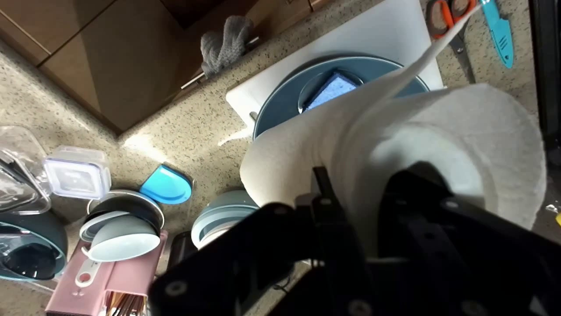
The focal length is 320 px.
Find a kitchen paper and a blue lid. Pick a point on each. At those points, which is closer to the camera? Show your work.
Kitchen paper: at (462, 128), depth ≈ 15.3 cm
Blue lid: at (166, 187), depth ≈ 76.2 cm
Depths: 15.3 < 76.2
Answer: kitchen paper
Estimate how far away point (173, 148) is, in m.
0.69
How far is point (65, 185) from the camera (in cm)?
68.0
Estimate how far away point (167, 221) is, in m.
0.86
